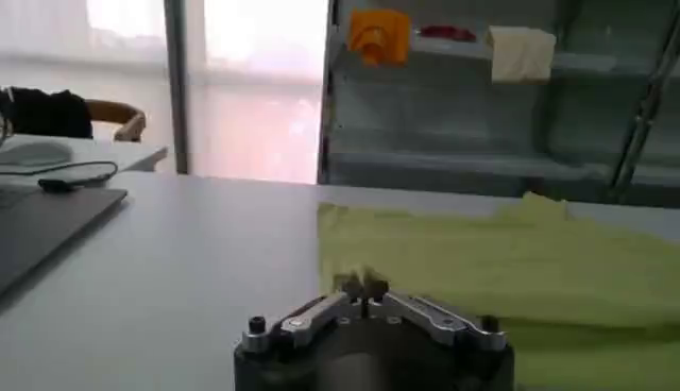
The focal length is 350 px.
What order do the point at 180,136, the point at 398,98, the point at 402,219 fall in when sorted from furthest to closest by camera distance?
the point at 180,136, the point at 398,98, the point at 402,219

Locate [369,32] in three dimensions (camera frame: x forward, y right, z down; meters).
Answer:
(1.016, 0.081, -0.487)

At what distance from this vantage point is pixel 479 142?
1.443m

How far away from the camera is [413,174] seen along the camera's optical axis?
1533mm

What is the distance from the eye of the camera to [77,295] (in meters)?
0.291

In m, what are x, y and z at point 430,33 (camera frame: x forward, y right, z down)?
(1.164, 0.299, -0.555)

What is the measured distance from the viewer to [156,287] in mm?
311

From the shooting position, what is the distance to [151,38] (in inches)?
61.35

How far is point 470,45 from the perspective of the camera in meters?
1.073

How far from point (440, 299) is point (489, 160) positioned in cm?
99.2

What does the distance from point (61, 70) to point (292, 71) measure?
1.063 meters

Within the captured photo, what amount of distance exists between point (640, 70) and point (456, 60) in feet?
1.932

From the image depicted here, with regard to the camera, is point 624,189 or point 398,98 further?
point 398,98

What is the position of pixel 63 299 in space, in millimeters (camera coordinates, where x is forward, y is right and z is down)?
(285, -228, 82)

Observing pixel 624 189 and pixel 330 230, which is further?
pixel 624 189

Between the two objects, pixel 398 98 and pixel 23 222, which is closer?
pixel 23 222

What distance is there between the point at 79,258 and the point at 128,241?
0.048m

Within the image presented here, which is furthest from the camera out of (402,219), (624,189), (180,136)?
(180,136)

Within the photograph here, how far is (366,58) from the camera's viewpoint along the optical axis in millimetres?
1054

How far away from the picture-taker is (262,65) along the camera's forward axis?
5.201ft

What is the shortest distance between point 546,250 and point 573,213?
0.212 metres

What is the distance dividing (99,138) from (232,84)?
26.54 inches

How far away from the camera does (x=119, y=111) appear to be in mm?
1493
